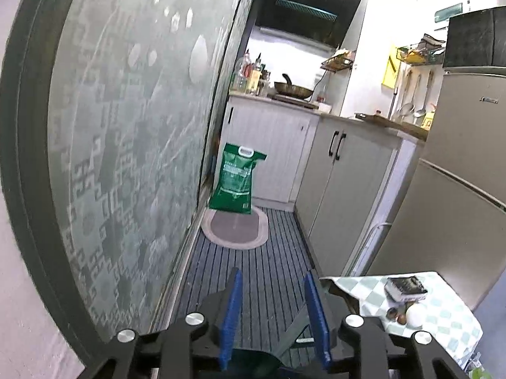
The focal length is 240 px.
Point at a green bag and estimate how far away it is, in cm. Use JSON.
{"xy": [231, 196], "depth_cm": 143.7}
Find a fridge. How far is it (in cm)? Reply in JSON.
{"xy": [465, 209], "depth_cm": 41.0}
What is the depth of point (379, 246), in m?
0.783
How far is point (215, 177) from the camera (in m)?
1.510
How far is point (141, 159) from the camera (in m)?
0.353
